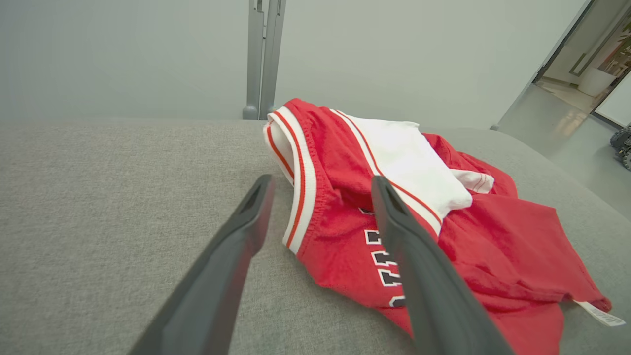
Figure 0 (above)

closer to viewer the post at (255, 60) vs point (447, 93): The post at (255, 60)
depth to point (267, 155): 12 inches
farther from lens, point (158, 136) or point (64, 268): Point (158, 136)
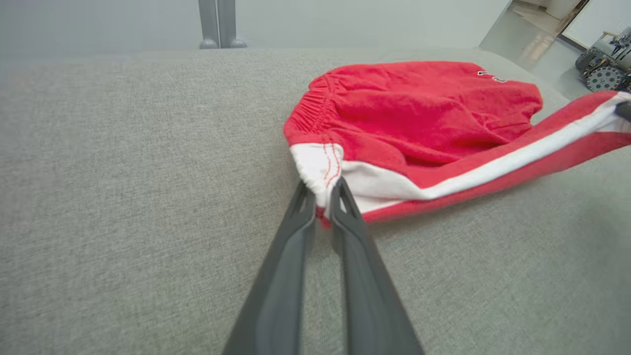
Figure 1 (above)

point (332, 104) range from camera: 7 inches
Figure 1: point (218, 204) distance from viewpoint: 6 inches
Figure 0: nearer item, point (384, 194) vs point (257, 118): Point (384, 194)
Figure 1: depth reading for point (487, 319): 6 inches
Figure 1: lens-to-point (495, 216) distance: 8 inches
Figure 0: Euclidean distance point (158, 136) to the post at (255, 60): 15 inches
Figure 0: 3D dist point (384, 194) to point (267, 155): 9 inches
